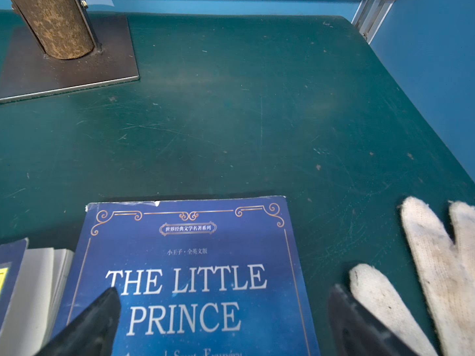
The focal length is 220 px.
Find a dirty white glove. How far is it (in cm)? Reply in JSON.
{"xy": [453, 281], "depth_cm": 15.5}
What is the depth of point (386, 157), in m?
0.224
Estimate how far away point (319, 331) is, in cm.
14.5
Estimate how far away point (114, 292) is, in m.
0.089
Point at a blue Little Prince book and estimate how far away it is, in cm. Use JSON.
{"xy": [200, 262], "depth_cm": 15.5}
